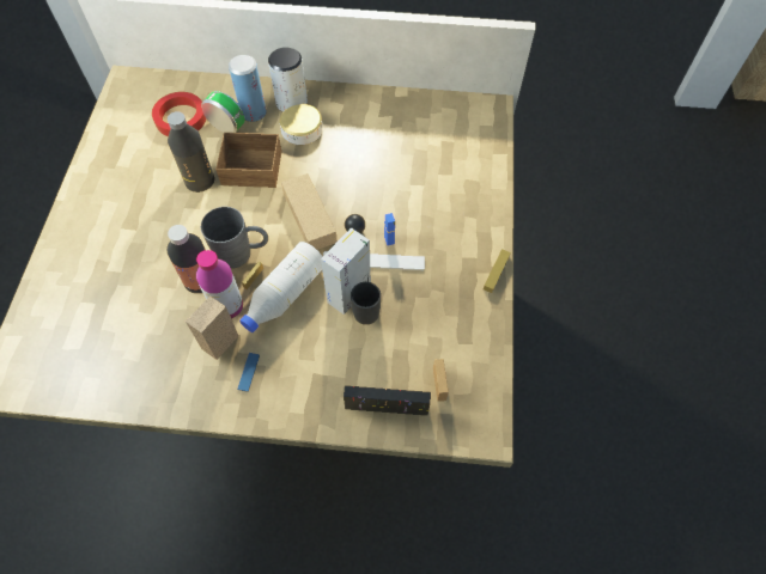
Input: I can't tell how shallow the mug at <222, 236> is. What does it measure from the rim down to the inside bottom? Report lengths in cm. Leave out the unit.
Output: 8.7
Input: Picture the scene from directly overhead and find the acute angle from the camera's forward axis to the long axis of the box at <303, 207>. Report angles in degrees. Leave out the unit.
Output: 24
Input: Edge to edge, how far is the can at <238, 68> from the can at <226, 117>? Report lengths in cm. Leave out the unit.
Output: 1.5
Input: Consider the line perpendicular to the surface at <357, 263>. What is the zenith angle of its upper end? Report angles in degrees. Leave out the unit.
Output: 89
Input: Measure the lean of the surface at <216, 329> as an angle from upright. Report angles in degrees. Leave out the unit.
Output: 0
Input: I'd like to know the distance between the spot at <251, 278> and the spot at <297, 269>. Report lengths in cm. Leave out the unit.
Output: 9.7
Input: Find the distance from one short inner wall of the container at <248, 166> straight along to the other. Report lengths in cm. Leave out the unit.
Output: 10.4
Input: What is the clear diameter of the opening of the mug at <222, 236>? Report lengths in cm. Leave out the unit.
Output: 7.2
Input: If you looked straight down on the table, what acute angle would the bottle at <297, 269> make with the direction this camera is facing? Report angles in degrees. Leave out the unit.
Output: 35
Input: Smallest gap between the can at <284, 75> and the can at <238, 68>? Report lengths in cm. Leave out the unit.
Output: 2.4
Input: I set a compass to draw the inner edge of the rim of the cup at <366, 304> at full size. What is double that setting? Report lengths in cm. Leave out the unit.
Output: 4.5
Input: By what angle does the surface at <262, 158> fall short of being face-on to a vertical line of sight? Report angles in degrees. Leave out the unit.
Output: 0
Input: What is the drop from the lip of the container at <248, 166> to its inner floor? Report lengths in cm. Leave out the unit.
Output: 4.8
